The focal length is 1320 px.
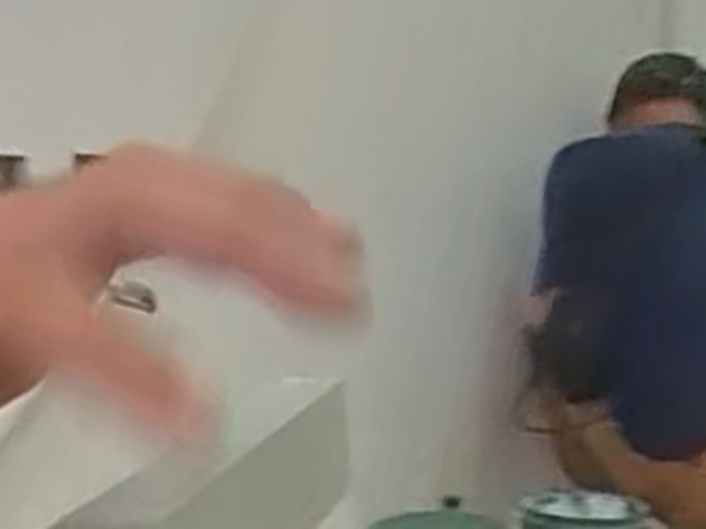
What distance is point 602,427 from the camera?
209.7 centimetres

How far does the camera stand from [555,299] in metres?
2.171

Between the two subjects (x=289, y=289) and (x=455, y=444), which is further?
(x=455, y=444)

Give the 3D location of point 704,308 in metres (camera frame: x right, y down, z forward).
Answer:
(0.549, 0.069, 2.100)

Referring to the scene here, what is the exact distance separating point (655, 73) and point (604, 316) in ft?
2.187

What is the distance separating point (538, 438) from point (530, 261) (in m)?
0.293

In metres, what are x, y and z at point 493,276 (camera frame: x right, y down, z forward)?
(0.234, 0.020, 2.226)

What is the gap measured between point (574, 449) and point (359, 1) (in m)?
0.915

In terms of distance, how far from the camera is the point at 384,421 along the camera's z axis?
84.60 inches

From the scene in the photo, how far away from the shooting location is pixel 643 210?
87.97 inches

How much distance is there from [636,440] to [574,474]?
0.356ft

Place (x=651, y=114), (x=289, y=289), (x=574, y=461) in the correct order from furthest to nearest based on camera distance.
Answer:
(x=651, y=114) → (x=574, y=461) → (x=289, y=289)

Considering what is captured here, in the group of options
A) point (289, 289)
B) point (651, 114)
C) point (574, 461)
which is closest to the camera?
point (289, 289)

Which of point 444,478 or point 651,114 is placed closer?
point 444,478

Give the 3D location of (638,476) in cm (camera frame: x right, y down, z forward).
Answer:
(44.1, 32.9, 206.0)

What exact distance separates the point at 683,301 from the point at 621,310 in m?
0.096

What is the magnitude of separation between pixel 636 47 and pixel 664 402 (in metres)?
0.908

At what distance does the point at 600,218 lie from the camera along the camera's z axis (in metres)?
2.238

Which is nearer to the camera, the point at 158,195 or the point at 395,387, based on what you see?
the point at 158,195

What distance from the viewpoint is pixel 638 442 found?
2.064 m

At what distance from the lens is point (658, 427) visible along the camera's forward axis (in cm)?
206.9

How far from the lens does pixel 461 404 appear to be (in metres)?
2.169

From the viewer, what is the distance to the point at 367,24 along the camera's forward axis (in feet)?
5.081
